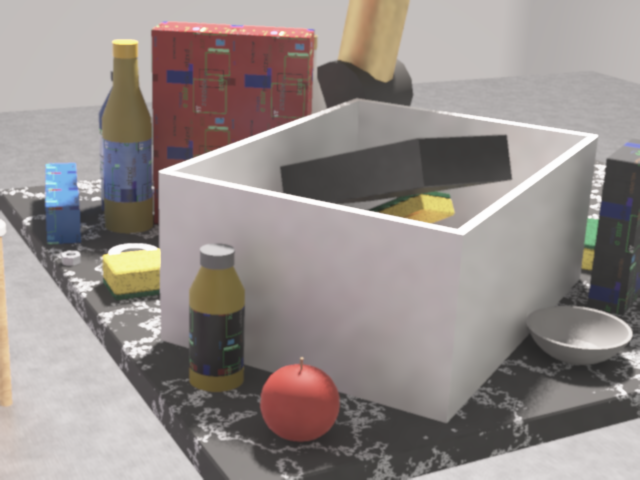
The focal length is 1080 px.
What depth does the camera see the nut at <71, 258> at?
Answer: roughly 1.22 meters
State how much farther from the camera the spot at pixel <514, 473> is than the spot at pixel <127, 77>.
Answer: roughly 1.13 meters
Please compute the straight-line distance between the nut at <71, 258> and the box at <62, 204>.
Answer: roughly 0.09 meters
Please report the distance between the lens and the spot at pixel <590, 228>.
Answer: roughly 1.32 meters
Which is the far one, the spot at pixel <99, 428> or the bottle at <127, 147>?
Answer: the spot at pixel <99, 428>
How far do you reckon the bottle at <127, 147> is from the spot at pixel <99, 428>?
Answer: roughly 1.38 meters
When you look at this picture and think about how far things are from the camera, which would you say is nearer, the box at <62, 204> or the spot at pixel <521, 286>?
Answer: the spot at pixel <521, 286>
If I'm looking through this camera, how far away is the spot at pixel <630, 114>?
Answer: roughly 5.96 meters
